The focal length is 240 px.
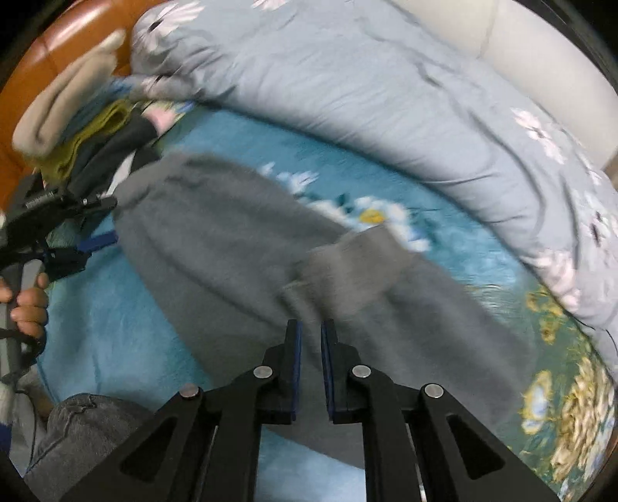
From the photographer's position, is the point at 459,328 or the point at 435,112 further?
the point at 435,112

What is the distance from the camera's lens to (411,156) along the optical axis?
25.3cm

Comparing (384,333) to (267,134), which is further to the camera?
(267,134)

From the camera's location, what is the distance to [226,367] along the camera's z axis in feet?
0.598

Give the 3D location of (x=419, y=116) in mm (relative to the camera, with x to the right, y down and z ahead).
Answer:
(160, -213, 259)

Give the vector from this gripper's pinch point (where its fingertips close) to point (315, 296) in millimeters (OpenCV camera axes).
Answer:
(5, -12, 62)

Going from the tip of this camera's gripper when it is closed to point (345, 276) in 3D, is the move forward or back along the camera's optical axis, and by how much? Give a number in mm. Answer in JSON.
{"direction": "forward", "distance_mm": 61}

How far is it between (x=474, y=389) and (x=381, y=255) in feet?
0.532

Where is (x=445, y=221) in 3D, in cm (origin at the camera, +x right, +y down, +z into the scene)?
(16.9, -5.4, 25.1)

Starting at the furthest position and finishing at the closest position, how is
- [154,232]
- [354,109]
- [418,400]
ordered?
[354,109]
[154,232]
[418,400]

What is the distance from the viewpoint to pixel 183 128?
1.157 feet

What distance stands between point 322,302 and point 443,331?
11.2cm

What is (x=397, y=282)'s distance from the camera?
19.3 cm

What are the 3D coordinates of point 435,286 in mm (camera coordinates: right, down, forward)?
(117, 19, 193)

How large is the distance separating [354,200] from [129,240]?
10.80 inches

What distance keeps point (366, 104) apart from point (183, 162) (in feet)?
0.869

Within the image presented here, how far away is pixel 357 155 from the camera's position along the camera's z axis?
294mm

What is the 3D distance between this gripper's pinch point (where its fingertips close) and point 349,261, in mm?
84

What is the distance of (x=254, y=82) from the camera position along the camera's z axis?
11.91 inches

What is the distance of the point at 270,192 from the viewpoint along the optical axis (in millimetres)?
234

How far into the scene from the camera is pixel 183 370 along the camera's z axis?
7.47 inches

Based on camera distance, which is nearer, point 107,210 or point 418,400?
point 418,400

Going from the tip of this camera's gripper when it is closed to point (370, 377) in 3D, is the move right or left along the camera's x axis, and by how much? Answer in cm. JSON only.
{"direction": "right", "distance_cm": 2.1}

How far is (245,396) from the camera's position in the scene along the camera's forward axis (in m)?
0.064

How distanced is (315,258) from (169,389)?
19.5 centimetres

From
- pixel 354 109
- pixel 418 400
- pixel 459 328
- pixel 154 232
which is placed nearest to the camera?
pixel 418 400

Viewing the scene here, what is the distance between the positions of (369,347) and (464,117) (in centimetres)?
40.9
